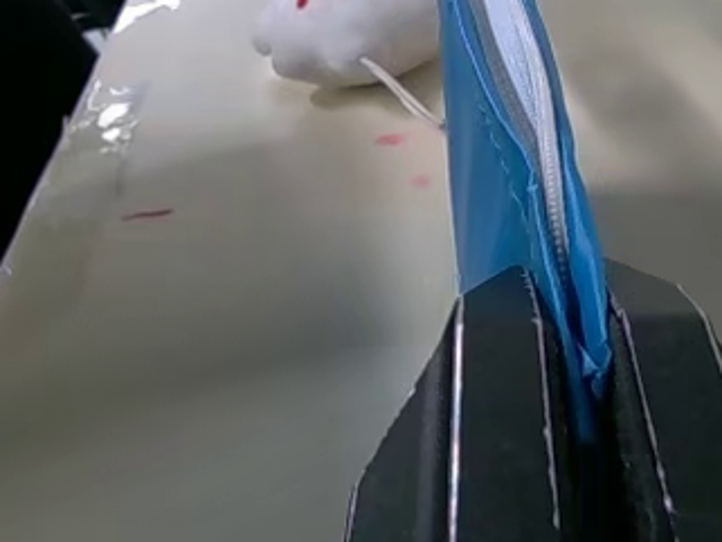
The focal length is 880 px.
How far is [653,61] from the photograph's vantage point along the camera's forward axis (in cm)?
29.1

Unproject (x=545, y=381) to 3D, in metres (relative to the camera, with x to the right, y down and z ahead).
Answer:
(0.014, 0.009, 0.068)

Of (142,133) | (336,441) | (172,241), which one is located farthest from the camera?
(142,133)

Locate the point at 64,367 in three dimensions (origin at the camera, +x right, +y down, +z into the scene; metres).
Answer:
(-0.075, 0.025, 0.238)

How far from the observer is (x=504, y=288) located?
0.264 ft

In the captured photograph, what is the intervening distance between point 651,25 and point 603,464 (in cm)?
28.1

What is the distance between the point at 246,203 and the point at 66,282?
0.057 meters

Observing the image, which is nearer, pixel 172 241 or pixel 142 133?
pixel 172 241

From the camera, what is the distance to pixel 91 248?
0.925ft

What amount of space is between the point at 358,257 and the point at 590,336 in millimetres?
171

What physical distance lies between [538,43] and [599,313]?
5.6cm

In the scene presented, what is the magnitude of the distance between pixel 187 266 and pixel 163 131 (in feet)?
0.309

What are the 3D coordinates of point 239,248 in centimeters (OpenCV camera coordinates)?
(-3.4, -0.7, 26.2)

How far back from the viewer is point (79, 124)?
13.99 inches

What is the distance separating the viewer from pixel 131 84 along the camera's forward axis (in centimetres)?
37.7

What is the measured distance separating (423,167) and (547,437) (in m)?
0.214

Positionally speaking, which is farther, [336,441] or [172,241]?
[172,241]

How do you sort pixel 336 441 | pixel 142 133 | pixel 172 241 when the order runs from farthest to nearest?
pixel 142 133
pixel 172 241
pixel 336 441

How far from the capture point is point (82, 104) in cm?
36.9

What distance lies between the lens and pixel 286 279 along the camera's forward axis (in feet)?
0.798

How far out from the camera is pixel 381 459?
68 millimetres

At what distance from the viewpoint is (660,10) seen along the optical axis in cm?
32.2

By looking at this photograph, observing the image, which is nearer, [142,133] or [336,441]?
[336,441]
